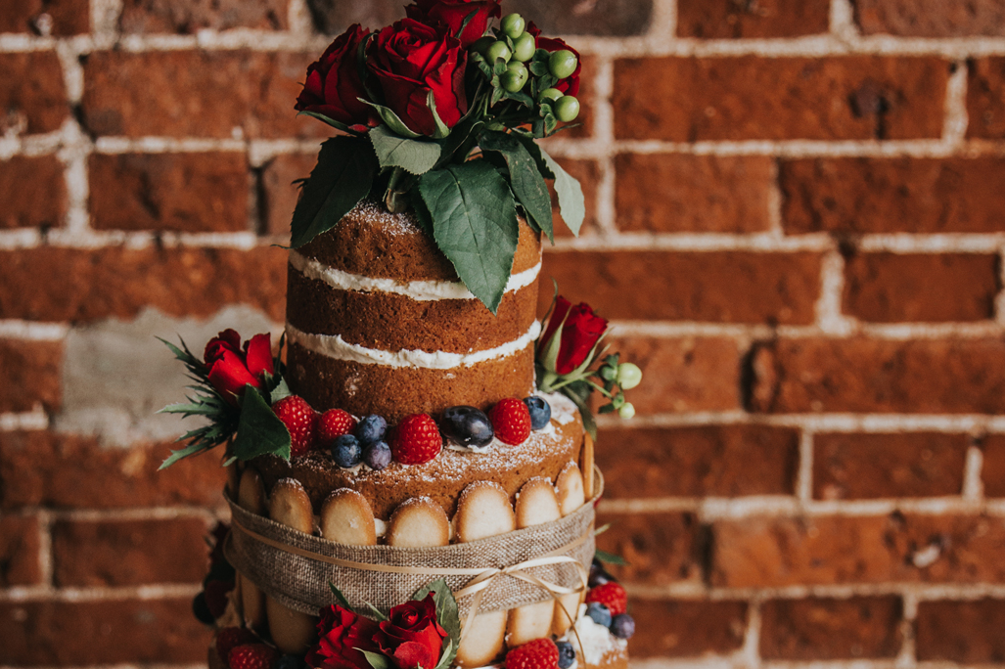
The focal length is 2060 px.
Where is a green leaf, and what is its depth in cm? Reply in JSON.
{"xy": [474, 224], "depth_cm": 97.0}
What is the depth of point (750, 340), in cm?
139.5
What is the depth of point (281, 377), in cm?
105.0
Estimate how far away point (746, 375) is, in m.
1.404
